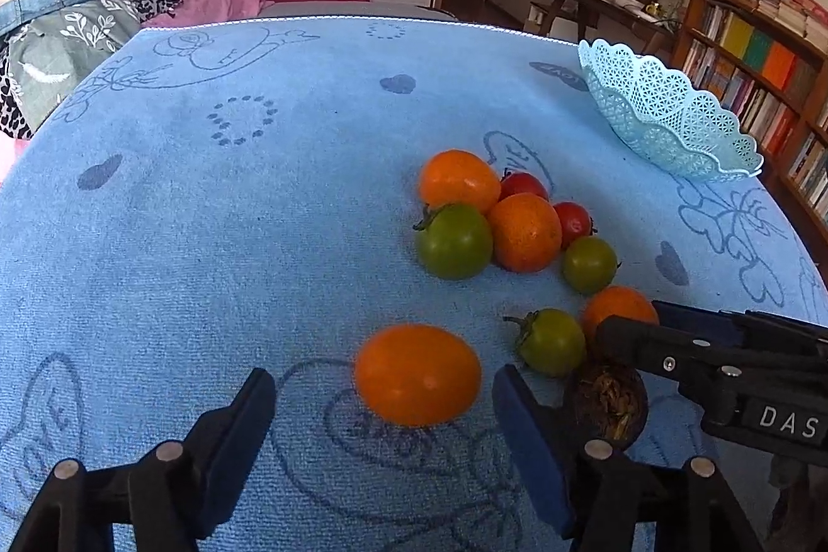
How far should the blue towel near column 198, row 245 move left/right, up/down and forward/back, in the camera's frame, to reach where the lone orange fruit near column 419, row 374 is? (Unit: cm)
Right 10.2 centimetres; down 4.6 centimetres; back 5.2 centimetres.
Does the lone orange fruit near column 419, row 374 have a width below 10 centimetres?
Yes.
